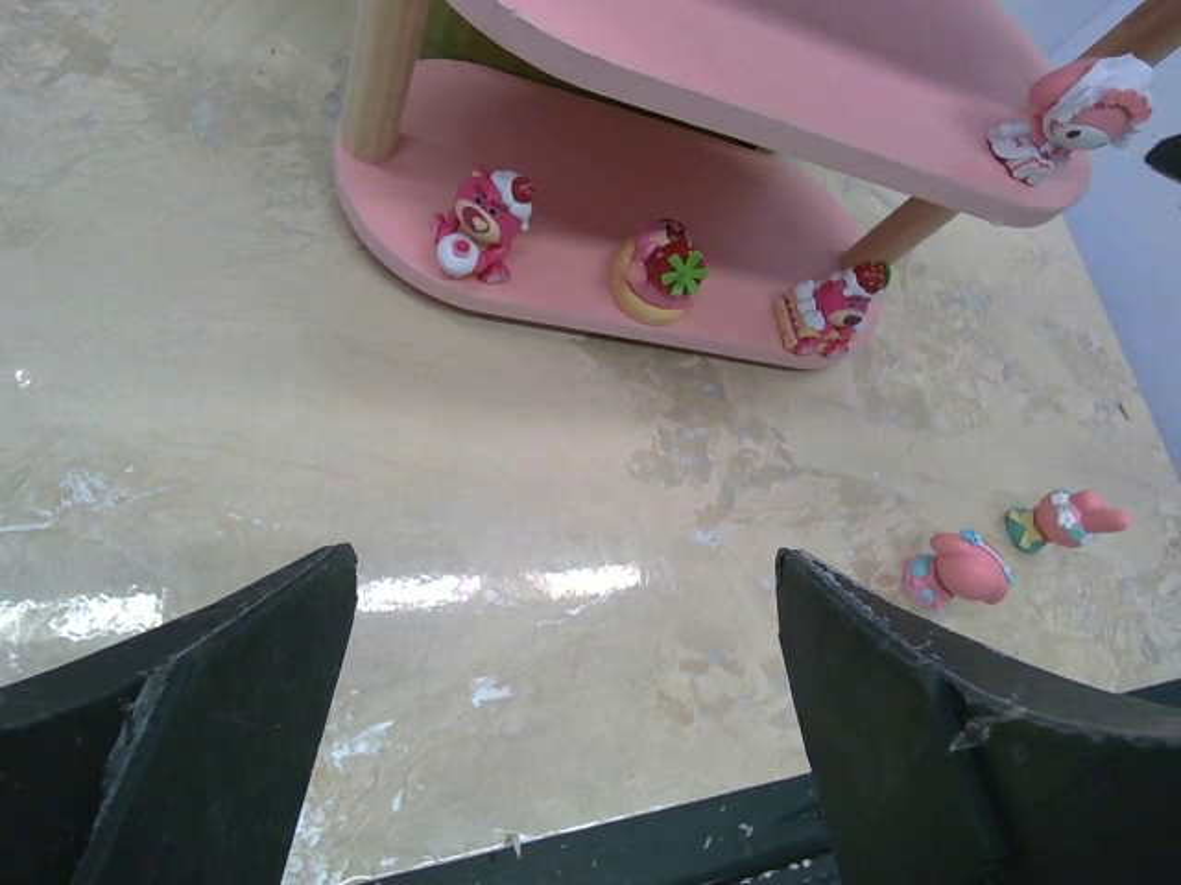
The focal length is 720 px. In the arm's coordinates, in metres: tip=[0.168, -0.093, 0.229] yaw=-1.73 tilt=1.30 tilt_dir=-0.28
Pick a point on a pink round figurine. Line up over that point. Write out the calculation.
Pink round figurine: at (1093, 102)
Where the gripper would land: (393, 683)
Error right in the picture ~ 0.233 m
Error up in the picture ~ 0.226 m
Picture right, in the arm's axes = (cos(yaw), sin(yaw)) = (cos(-1.73), sin(-1.73)) = (-0.159, -0.987)
Picture up, in the arm's axes = (-sin(yaw), cos(yaw)) = (0.987, -0.159)
Move = error right * picture right + error up * picture up = 0.233 * (-0.159, -0.987) + 0.226 * (0.987, -0.159) = (0.186, -0.266) m
New position = tip + move = (0.168, -0.093) + (0.186, -0.266) = (0.354, -0.359) m
Length of the move = sqrt(0.186**2 + (-0.266)**2) = 0.325 m
Lined up before the move (within 0.02 m)? 0.325 >= 0.02, so no
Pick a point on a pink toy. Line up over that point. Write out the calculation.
Pink toy: at (489, 212)
Where the gripper would land: (393, 683)
Error right in the picture ~ 0.010 m
Error up in the picture ~ 0.219 m
Picture right, in the arm's axes = (cos(yaw), sin(yaw)) = (cos(-1.73), sin(-1.73)) = (-0.159, -0.987)
Picture up, in the arm's axes = (-sin(yaw), cos(yaw)) = (0.987, -0.159)
Move = error right * picture right + error up * picture up = 0.010 * (-0.159, -0.987) + 0.219 * (0.987, -0.159) = (0.215, -0.045) m
New position = tip + move = (0.168, -0.093) + (0.215, -0.045) = (0.383, -0.138) m
Length of the move = sqrt(0.215**2 + (-0.045)**2) = 0.220 m
Lined up before the move (within 0.02 m)? 0.220 >= 0.02, so no
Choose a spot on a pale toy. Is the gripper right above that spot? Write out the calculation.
Pale toy: at (657, 268)
Where the gripper would land: (393, 683)
Error right in the picture ~ 0.108 m
Error up in the picture ~ 0.220 m
Picture right, in the arm's axes = (cos(yaw), sin(yaw)) = (cos(-1.73), sin(-1.73)) = (-0.159, -0.987)
Picture up, in the arm's axes = (-sin(yaw), cos(yaw)) = (0.987, -0.159)
Move = error right * picture right + error up * picture up = 0.108 * (-0.159, -0.987) + 0.220 * (0.987, -0.159) = (0.200, -0.142) m
New position = tip + move = (0.168, -0.093) + (0.200, -0.142) = (0.368, -0.235) m
Length of the move = sqrt(0.200**2 + (-0.142)**2) = 0.245 m
Lined up (within 0.02 m)? 0.245 >= 0.02, so no
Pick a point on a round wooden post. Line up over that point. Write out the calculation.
Round wooden post: at (388, 37)
Where the gripper would land: (393, 683)
Error right in the picture ~ -0.052 m
Error up in the picture ~ 0.254 m
Picture right, in the arm's axes = (cos(yaw), sin(yaw)) = (cos(-1.73), sin(-1.73)) = (-0.159, -0.987)
Picture up, in the arm's axes = (-sin(yaw), cos(yaw)) = (0.987, -0.159)
Move = error right * picture right + error up * picture up = -0.052 * (-0.159, -0.987) + 0.254 * (0.987, -0.159) = (0.259, 0.011) m
New position = tip + move = (0.168, -0.093) + (0.259, 0.011) = (0.427, -0.082) m
Length of the move = sqrt(0.259**2 + 0.011**2) = 0.259 m
Lined up before the move (within 0.02 m)? 0.259 >= 0.02, so no
